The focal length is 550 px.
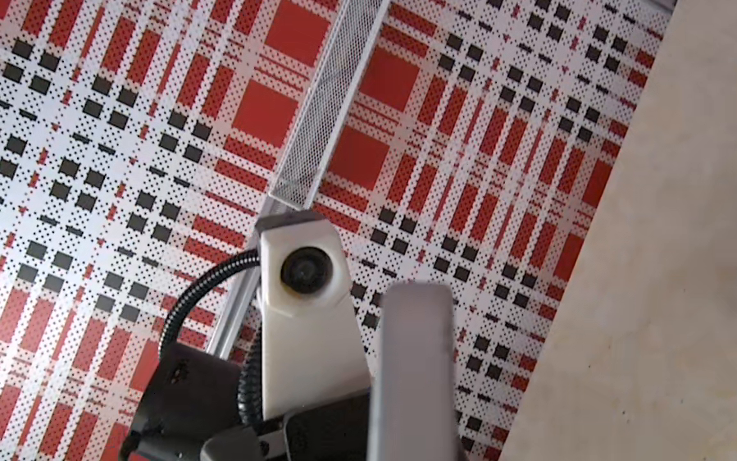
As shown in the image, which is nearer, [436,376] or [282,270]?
[436,376]

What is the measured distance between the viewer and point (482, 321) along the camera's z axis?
32.26 inches

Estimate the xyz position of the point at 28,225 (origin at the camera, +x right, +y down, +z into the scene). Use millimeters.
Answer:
(-443, -6, 762)

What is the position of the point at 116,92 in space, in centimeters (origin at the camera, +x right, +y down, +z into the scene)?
(-33.1, -17.2, 76.3)

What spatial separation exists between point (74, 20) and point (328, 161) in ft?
1.209

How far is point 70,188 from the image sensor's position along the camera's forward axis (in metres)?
0.764

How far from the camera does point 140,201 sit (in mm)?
771

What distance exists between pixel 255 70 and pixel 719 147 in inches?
22.84

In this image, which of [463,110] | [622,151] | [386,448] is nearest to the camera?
[386,448]

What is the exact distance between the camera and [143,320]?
0.778 metres

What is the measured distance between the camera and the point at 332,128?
0.736m

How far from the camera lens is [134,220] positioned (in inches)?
30.38

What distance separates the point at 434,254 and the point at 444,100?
0.212 meters

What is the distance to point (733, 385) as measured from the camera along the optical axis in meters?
0.427

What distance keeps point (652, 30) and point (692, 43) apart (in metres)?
0.161

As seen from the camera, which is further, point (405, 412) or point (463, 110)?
point (463, 110)

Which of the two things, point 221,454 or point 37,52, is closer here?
point 221,454

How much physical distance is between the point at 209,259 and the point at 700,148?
0.628 meters

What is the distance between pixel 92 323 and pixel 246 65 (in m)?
0.388

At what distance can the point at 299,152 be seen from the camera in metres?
0.746

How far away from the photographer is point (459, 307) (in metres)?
0.816

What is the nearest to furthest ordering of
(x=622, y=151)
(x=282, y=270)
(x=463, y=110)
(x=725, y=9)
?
(x=282, y=270) → (x=725, y=9) → (x=622, y=151) → (x=463, y=110)

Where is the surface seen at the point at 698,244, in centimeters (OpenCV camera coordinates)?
(33.2, 1.4, 52.8)
